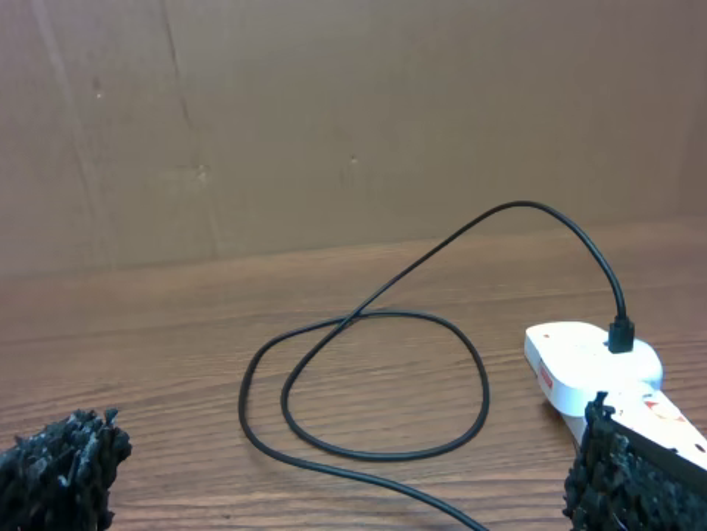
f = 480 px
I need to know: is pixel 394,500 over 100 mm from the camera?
Yes.

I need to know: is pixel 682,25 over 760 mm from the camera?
No.

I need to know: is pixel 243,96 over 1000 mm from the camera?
No.

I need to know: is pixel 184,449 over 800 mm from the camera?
No.

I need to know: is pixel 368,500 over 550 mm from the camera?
No.

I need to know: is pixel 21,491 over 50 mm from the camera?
Yes.

